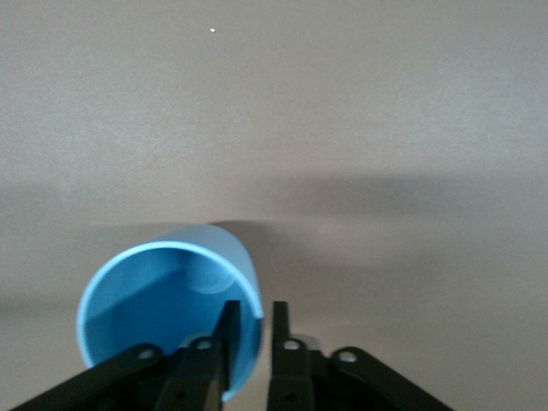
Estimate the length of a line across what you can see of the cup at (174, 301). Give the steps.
Real span: about 7.3 cm
Opposite edges: (89, 281), (260, 323)
Span in the image = sqrt((260 - 89)^2 + (323 - 281)^2) = 176 px
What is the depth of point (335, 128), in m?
0.234
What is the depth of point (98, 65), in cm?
21.9
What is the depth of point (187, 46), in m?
0.221
